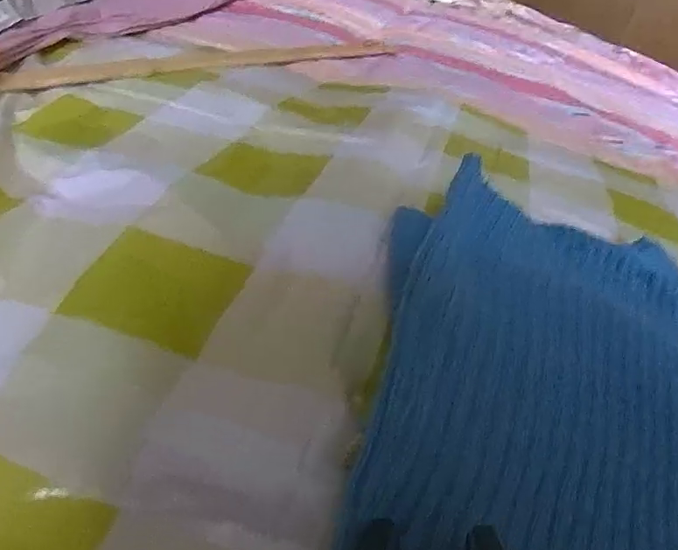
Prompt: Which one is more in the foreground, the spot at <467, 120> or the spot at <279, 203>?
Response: the spot at <279, 203>

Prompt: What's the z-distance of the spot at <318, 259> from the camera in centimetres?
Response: around 26.8 cm

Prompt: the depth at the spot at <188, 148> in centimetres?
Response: around 33.6 cm

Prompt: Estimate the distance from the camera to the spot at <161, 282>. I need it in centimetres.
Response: around 23.8 cm

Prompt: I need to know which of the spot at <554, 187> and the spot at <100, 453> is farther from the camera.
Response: the spot at <554, 187>

